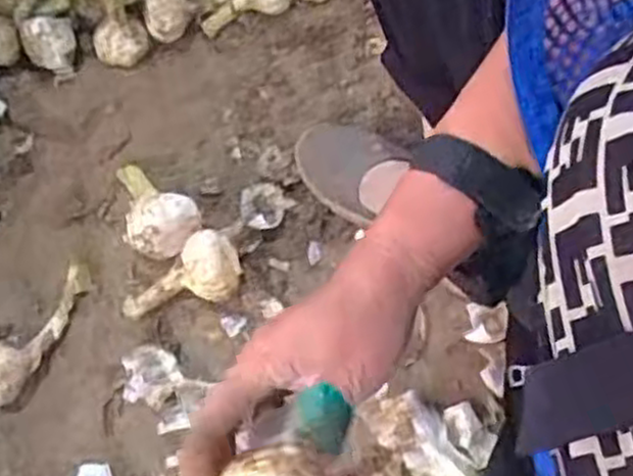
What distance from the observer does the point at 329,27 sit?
0.850 m

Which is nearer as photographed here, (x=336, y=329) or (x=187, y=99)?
(x=336, y=329)

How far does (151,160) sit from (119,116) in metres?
0.062

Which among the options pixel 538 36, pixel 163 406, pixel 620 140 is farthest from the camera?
pixel 163 406

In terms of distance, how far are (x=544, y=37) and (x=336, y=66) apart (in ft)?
1.615

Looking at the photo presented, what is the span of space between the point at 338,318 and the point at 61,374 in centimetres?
44.0

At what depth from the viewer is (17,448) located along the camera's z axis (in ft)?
2.294

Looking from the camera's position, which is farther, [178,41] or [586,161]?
[178,41]

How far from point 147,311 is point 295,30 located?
0.348 metres

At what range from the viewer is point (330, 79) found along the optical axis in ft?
2.716

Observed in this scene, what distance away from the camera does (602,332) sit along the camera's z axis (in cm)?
27.8

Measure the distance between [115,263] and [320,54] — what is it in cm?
30.9

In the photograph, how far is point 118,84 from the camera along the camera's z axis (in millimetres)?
812

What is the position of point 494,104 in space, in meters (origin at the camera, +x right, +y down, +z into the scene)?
(0.088, -0.066, 0.390)

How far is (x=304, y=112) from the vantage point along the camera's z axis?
0.812 metres

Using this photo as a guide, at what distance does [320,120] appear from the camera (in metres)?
0.807

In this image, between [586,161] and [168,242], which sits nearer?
[586,161]

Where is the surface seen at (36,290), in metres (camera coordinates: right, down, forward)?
(-0.267, 0.050, 0.740)

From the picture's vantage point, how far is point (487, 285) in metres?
0.430

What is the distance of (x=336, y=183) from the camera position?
0.729m

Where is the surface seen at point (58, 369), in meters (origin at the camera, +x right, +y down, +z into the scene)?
(-0.238, 0.121, 0.714)

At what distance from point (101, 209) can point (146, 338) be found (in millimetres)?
142

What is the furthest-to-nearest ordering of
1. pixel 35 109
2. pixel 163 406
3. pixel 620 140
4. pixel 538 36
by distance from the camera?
pixel 35 109
pixel 163 406
pixel 538 36
pixel 620 140
